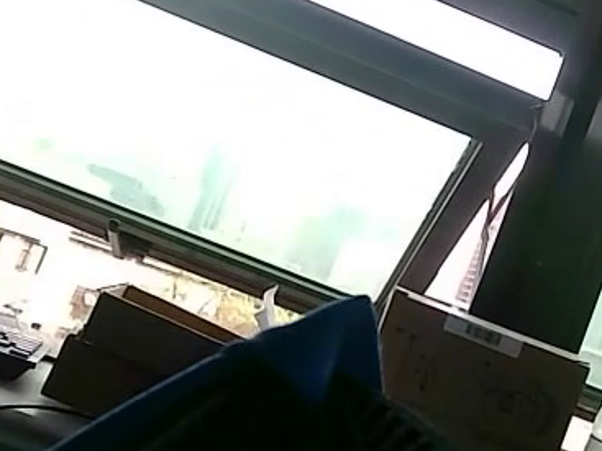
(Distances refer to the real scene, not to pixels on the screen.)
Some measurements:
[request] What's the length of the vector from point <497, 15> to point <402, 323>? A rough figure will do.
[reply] 36cm
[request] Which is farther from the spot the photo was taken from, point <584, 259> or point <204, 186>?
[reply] point <204, 186>
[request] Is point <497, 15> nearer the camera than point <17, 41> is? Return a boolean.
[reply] true
